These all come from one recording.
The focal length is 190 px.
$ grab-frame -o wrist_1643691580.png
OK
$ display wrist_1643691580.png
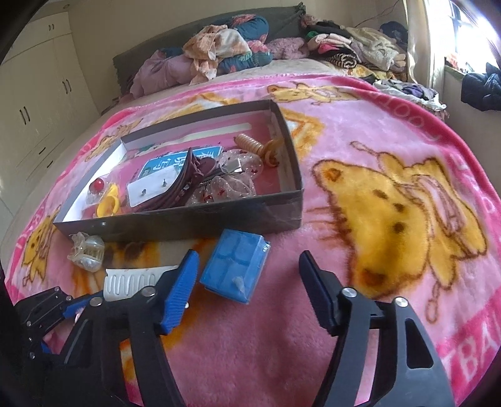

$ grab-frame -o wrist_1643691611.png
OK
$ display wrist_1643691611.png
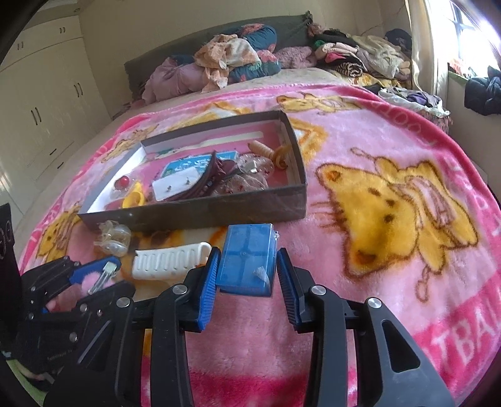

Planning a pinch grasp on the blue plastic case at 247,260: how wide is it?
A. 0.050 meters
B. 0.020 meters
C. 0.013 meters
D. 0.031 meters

D.

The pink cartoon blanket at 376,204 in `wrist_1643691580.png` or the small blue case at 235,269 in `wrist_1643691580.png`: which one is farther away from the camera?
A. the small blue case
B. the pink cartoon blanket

B.

